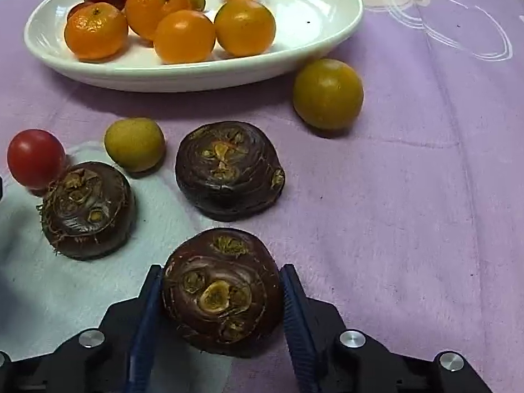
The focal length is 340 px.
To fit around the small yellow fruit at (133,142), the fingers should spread 28 mm.
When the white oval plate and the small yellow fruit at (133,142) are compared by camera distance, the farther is the white oval plate.
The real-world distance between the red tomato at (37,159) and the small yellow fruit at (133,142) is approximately 47 mm.
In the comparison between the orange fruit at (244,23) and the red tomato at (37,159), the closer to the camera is the red tomato.
